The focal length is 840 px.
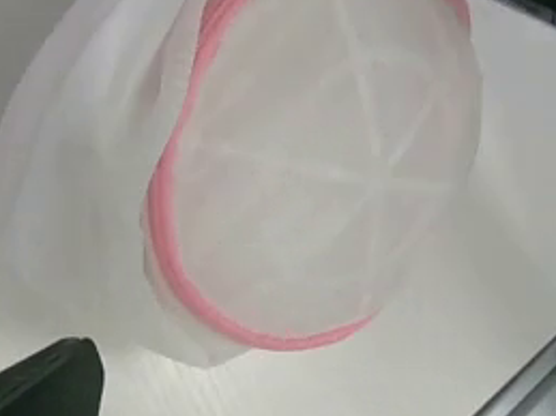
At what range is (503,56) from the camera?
1.546 feet

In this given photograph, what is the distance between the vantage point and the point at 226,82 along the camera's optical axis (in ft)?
0.84

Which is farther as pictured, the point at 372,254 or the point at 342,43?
the point at 372,254

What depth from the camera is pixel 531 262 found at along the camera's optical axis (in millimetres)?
474

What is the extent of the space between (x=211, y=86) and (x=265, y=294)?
0.244 feet

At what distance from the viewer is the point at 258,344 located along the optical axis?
0.955 feet

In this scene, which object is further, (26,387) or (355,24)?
(355,24)

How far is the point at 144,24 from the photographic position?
9.74 inches

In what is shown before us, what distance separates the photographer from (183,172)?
257mm

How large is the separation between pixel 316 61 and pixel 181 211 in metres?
0.06

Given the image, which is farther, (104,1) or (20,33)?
(20,33)

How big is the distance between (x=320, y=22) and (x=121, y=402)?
6.84 inches

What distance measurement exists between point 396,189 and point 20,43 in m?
0.15

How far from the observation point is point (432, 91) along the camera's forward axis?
29.9 cm

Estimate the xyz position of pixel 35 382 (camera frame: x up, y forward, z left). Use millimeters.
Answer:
(-25, 119, 34)

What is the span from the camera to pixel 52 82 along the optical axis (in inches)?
9.91

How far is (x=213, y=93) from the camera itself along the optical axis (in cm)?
25.6

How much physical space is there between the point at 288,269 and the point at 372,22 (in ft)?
0.29

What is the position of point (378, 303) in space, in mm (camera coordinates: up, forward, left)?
(-37, 324, -39)

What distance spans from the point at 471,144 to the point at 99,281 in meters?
0.15

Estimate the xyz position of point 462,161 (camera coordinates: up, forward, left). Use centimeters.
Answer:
(1.8, 32.4, -7.2)

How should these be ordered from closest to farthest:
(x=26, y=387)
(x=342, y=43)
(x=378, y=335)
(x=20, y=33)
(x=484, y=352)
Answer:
1. (x=26, y=387)
2. (x=342, y=43)
3. (x=20, y=33)
4. (x=378, y=335)
5. (x=484, y=352)

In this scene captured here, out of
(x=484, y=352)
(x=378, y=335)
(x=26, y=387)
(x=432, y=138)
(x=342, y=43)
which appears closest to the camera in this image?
(x=26, y=387)
